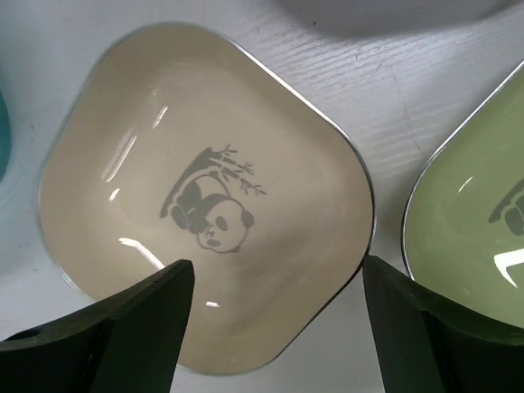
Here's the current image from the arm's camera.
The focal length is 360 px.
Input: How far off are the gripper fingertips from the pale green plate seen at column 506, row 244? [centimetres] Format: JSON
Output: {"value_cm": 11.2}
